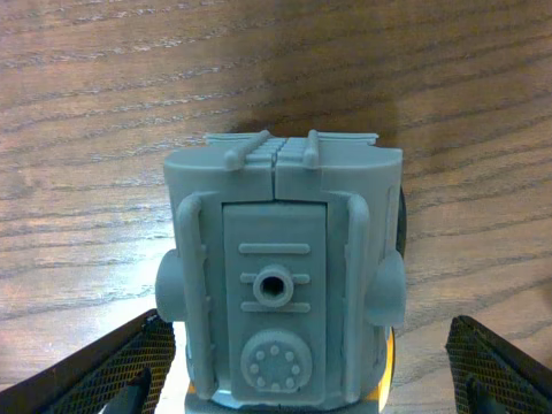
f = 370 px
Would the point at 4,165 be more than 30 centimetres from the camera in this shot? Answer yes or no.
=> No.
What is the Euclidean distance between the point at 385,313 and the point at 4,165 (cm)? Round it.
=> 14 centimetres.
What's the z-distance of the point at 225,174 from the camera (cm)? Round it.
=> 6 centimetres.
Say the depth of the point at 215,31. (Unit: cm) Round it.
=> 12 centimetres.
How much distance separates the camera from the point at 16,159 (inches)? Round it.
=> 5 inches.
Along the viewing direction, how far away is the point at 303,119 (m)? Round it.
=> 0.12 metres.
